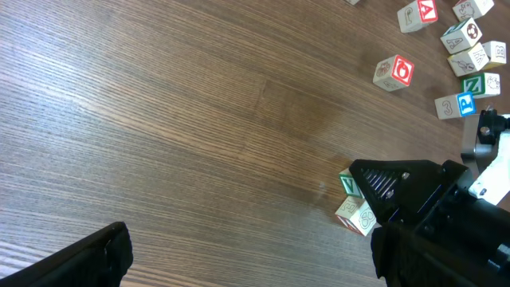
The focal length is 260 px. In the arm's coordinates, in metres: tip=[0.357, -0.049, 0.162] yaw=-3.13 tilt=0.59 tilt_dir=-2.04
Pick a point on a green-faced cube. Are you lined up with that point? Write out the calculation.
Green-faced cube: pixel (480, 84)
Where the gripper would land: (202, 187)
Gap right in the image ≈ 0.374 m
Gap up in the image ≈ 0.138 m
Image right, in the arm's axes = (cos(yaw), sin(yaw)) = (cos(-3.13), sin(-3.13)) = (-1.000, -0.012)
Image up, in the arm's axes = (-sin(yaw), cos(yaw)) = (0.012, -1.000)
Move = gap right · image right + gap up · image up = 0.374 · (-1.000, -0.012) + 0.138 · (0.012, -1.000) = (-0.372, -0.142) m
New position = tip + move = (0.357, -0.049) + (-0.372, -0.142) = (-0.015, -0.191) m
Distance to move = √((-0.372)² + (-0.142)²) = 0.398 m
Lined up (within 0.02 m)? 0.398 ≥ 0.02, so no
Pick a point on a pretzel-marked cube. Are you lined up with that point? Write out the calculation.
Pretzel-marked cube: pixel (395, 68)
Where the gripper would land: (202, 187)
Gap right in the image ≈ 0.218 m
Gap up in the image ≈ 0.139 m
Image right, in the arm's axes = (cos(yaw), sin(yaw)) = (cos(-3.13), sin(-3.13)) = (-1.000, -0.012)
Image up, in the arm's axes = (-sin(yaw), cos(yaw)) = (0.012, -1.000)
Move = gap right · image right + gap up · image up = 0.218 · (-1.000, -0.012) + 0.139 · (0.012, -1.000) = (-0.216, -0.142) m
New position = tip + move = (0.357, -0.049) + (-0.216, -0.142) = (0.141, -0.191) m
Distance to move = √((-0.216)² + (-0.142)²) = 0.258 m
Lined up (within 0.02 m)? 0.258 ≥ 0.02, so no
